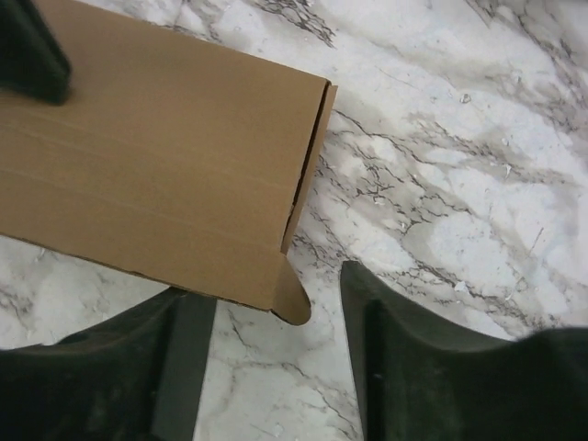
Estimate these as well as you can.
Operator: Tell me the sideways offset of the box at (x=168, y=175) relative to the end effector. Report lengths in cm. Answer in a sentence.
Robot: I need to move sideways to line up with the box at (x=168, y=175), and the move is 4.5 centimetres left.
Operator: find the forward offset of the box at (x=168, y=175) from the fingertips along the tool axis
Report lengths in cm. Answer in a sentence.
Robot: Ignoring sideways offset, the box at (x=168, y=175) is ahead of the fingertips along the approach axis by 3.0 centimetres.
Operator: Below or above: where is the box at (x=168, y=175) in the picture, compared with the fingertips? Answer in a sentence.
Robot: In the picture, the box at (x=168, y=175) is above the fingertips.
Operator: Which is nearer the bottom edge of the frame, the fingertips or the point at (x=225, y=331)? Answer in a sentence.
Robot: The point at (x=225, y=331) is closer to the bottom edge than the fingertips.
